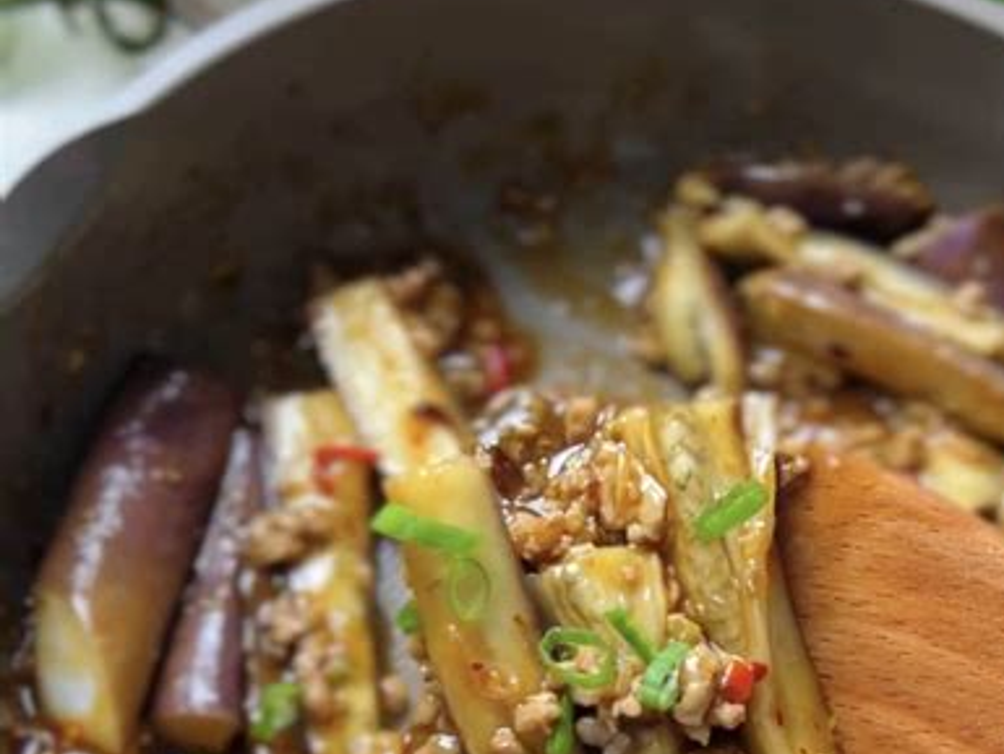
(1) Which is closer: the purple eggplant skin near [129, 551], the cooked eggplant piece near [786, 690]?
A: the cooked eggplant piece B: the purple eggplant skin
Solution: A: the cooked eggplant piece
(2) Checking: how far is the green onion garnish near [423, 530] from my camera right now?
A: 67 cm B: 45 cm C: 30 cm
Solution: B: 45 cm
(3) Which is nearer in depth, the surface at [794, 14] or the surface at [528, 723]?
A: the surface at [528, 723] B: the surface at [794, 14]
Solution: A: the surface at [528, 723]
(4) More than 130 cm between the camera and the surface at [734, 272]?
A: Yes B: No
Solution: B: No
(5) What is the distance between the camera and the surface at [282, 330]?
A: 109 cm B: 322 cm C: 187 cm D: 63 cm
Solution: D: 63 cm
